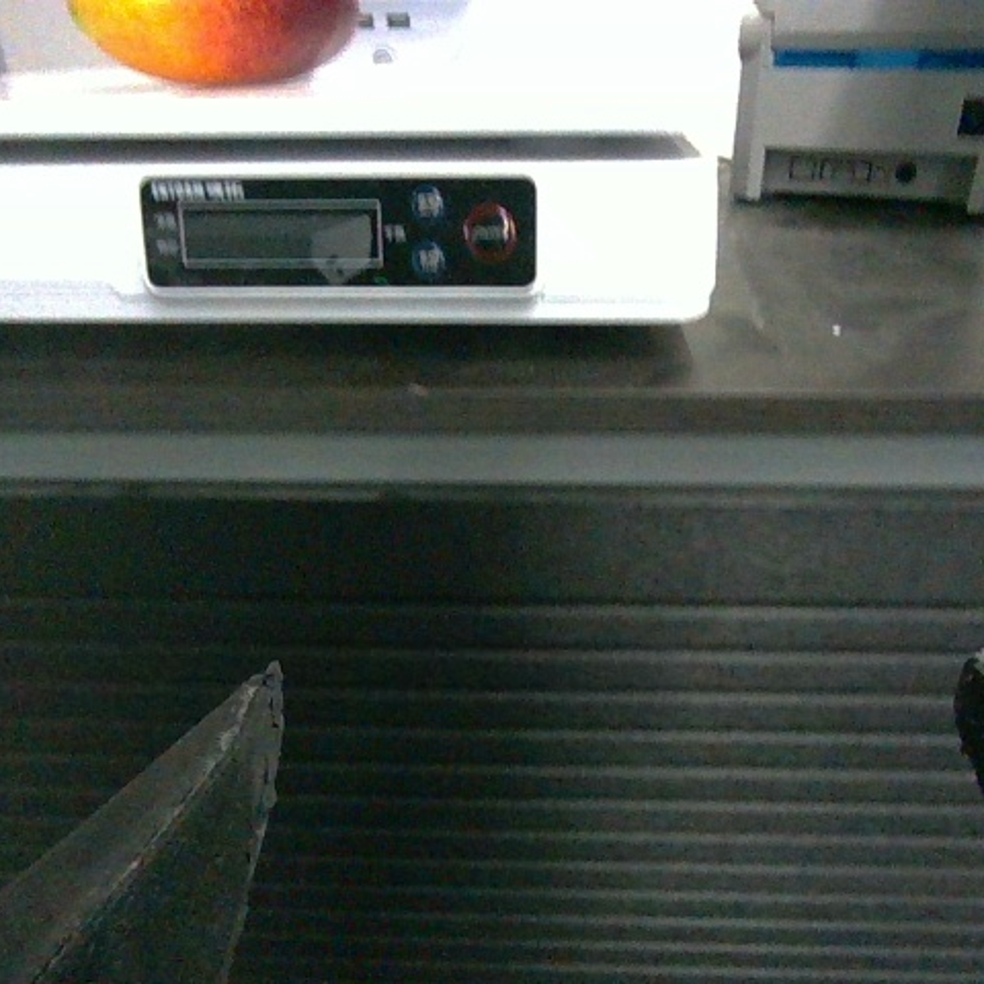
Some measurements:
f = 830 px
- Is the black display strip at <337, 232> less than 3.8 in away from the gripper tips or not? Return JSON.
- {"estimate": false}
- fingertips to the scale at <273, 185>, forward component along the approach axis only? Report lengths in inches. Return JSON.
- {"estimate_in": 8.4}
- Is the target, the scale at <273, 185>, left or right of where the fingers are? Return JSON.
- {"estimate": "left"}
